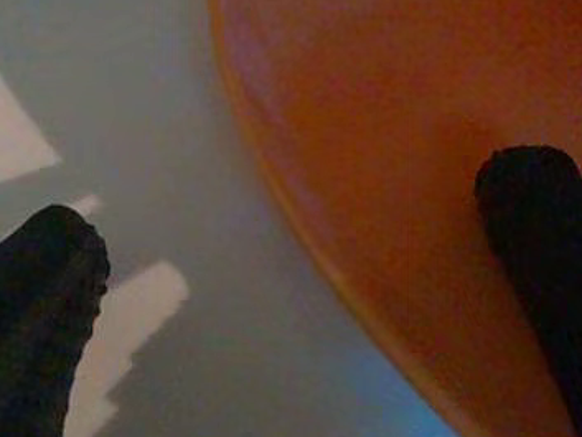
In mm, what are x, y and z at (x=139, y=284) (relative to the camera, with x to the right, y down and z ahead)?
(-25, 11, 106)

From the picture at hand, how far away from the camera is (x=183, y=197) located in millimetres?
115

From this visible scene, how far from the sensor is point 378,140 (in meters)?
0.105

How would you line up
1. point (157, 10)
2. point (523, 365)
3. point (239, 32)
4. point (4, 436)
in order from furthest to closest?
point (157, 10)
point (239, 32)
point (523, 365)
point (4, 436)

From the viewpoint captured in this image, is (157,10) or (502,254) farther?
(157,10)

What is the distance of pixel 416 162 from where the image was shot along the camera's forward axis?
105mm

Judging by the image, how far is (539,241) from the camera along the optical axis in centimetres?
8.6

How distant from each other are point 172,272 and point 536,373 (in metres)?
0.056

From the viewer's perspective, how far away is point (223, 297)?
106 millimetres

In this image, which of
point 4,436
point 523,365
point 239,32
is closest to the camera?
point 4,436

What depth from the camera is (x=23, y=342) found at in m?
0.071

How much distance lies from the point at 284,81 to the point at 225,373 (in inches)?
1.84

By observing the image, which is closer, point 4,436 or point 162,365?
point 4,436

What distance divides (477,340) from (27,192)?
0.078m

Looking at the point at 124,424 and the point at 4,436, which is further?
the point at 124,424

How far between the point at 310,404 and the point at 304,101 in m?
0.046

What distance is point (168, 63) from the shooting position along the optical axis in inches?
5.10

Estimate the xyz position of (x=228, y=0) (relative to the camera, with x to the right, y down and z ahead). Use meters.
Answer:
(-0.011, -0.037, 0.112)

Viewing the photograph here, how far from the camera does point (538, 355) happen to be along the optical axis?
8.9 centimetres

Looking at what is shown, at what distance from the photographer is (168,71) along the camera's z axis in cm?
12.8

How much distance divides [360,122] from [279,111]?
1.3 cm

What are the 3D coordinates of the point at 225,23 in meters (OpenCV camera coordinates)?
(-0.011, -0.033, 0.110)
